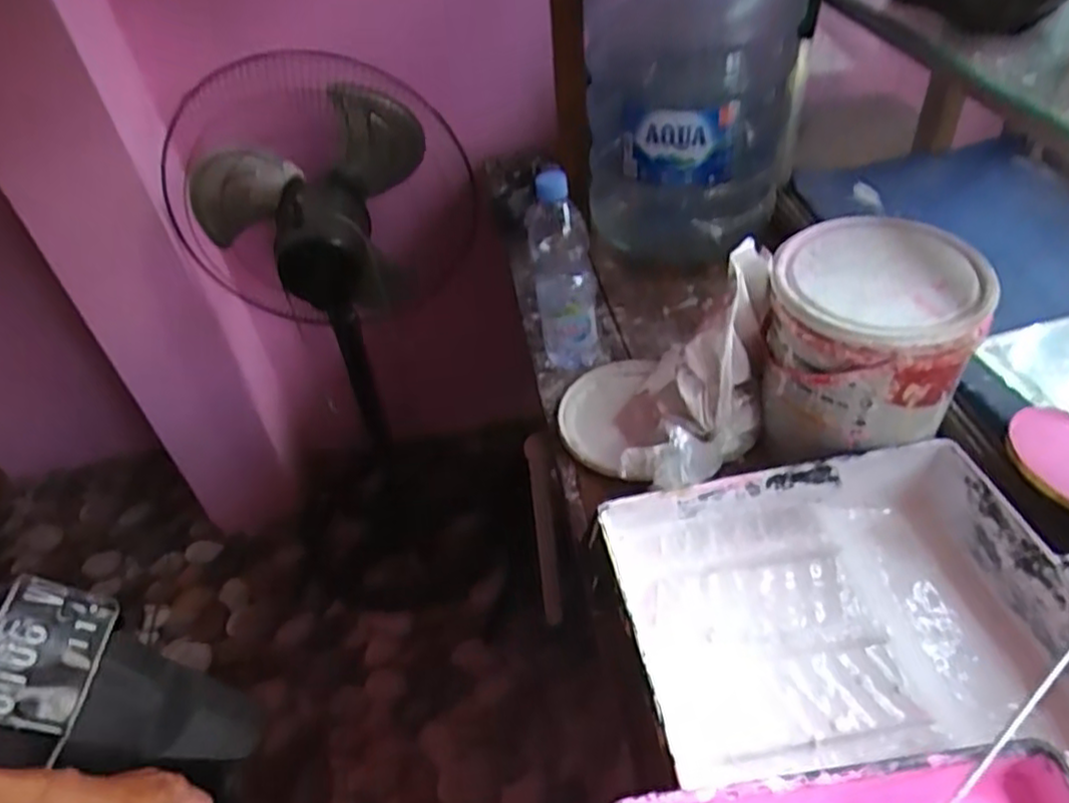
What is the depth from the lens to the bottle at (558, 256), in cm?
83.2
